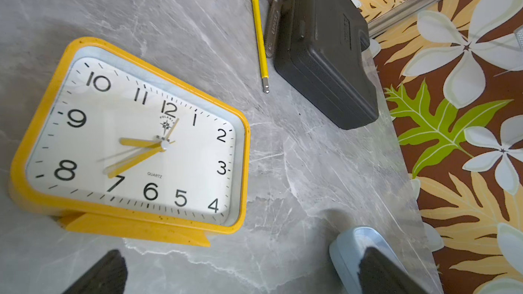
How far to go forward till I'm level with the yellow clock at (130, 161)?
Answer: 7.1 centimeters.
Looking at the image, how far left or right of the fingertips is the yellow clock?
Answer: 7.2 centimeters left.
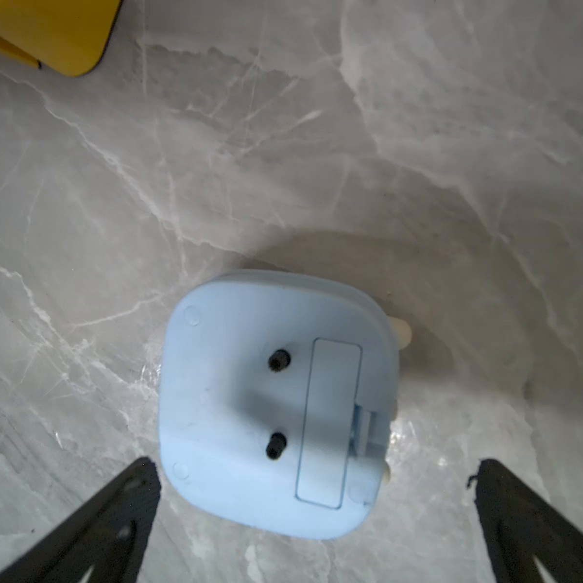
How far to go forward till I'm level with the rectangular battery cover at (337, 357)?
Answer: 3.1 centimeters.
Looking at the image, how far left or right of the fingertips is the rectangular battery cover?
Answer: 0.7 centimeters right.
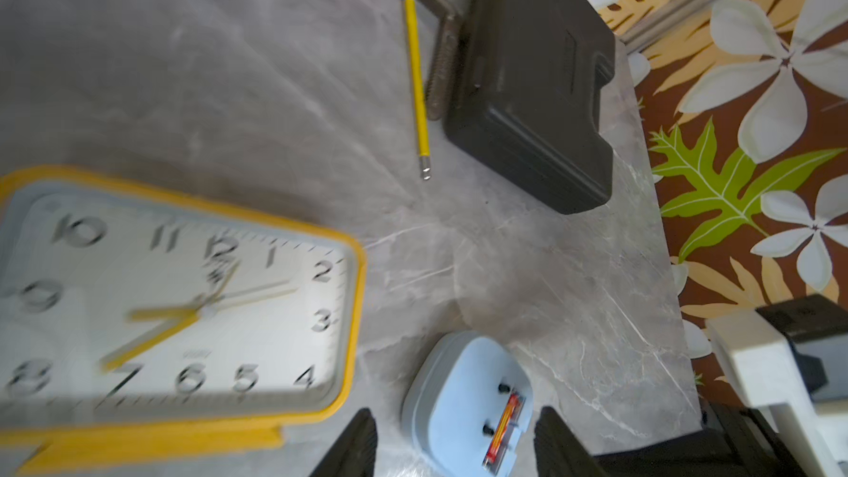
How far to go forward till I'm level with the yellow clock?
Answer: 6.1 centimeters.
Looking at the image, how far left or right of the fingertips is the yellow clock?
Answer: 13.0 centimeters left.
